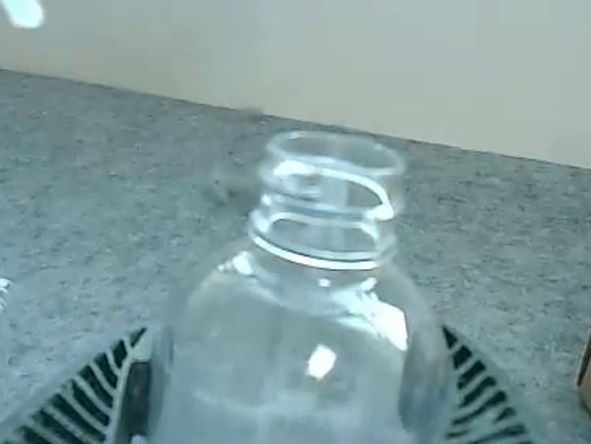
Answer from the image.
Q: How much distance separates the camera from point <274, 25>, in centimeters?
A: 47.2 centimeters.
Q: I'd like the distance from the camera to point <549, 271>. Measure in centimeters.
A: 35.1 centimeters.
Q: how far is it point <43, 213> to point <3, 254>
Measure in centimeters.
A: 4.1 centimeters.
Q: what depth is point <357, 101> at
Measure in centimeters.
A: 47.5 centimeters.
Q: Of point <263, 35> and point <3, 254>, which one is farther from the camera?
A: Point <263, 35>.
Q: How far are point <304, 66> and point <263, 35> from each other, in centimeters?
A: 3.5 centimeters.
